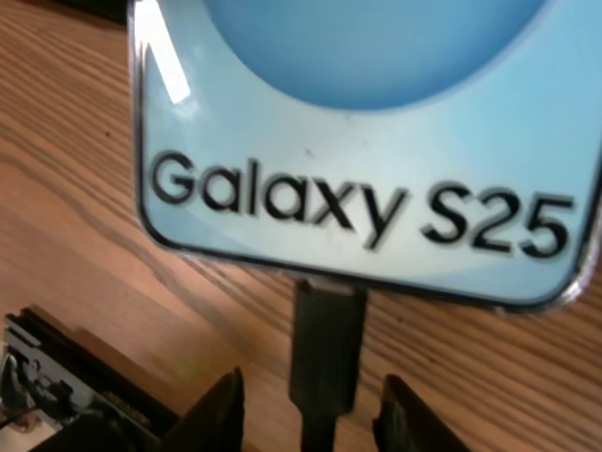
Input: How much do I need to move up or down, in my own frame, to center the gripper on the phone?
A) up: 5.8 cm
B) down: 5.8 cm
Output: A)
Input: Sideways adjustment for the phone? Use centimetres.
Output: right: 1.0 cm
